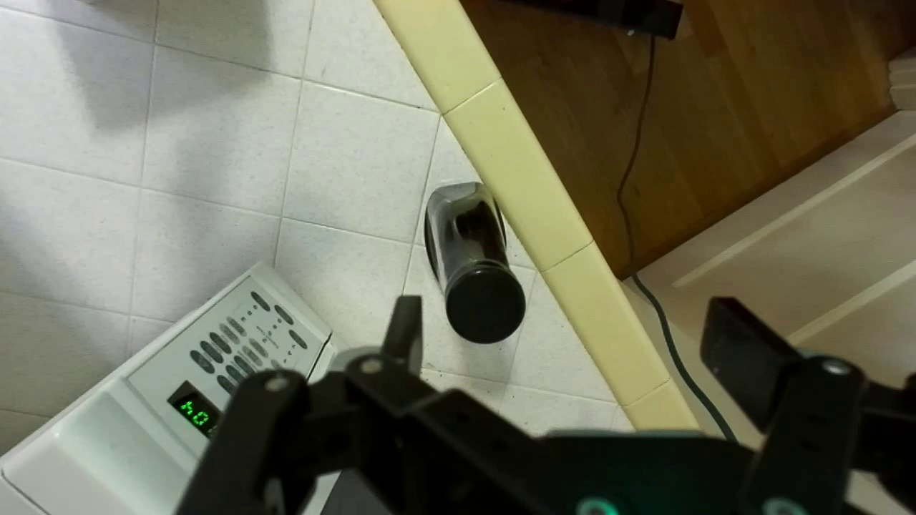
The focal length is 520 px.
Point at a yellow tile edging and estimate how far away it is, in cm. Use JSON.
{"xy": [534, 189], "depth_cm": 42.9}
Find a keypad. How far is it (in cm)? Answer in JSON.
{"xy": [245, 350], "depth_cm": 30.7}
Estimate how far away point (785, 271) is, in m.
1.06
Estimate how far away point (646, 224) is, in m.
1.34
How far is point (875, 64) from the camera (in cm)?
127.1
